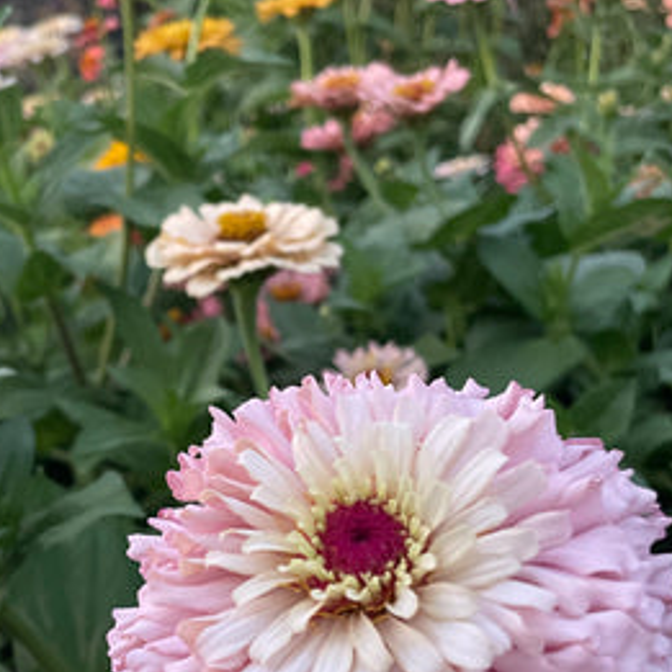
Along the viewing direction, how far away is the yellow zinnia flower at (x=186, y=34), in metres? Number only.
0.949
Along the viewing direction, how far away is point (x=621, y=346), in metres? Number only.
0.662
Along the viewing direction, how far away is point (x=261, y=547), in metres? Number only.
0.351
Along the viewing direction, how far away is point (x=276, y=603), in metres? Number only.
0.356
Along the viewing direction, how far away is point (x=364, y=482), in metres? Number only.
0.362
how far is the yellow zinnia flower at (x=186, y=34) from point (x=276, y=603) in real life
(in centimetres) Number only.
62.6
